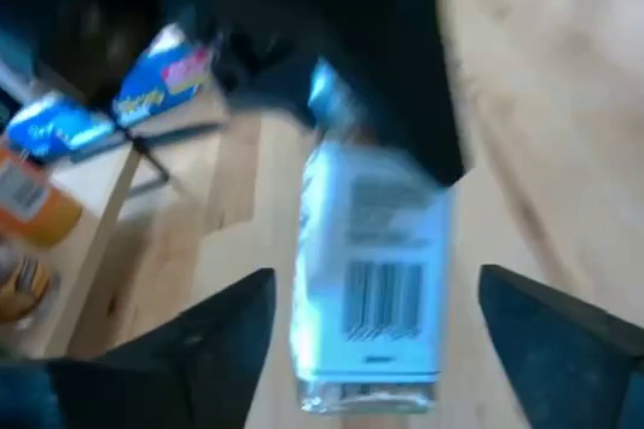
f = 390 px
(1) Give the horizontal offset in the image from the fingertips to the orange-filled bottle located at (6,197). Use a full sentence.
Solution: The side-to-side move that centers the gripper on the orange-filled bottle located at (6,197) is 22.4 centimetres left.
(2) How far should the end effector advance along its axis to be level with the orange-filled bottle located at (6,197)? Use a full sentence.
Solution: Along where the gripper points, the separation between its tips and the orange-filled bottle located at (6,197) is 13.9 centimetres.
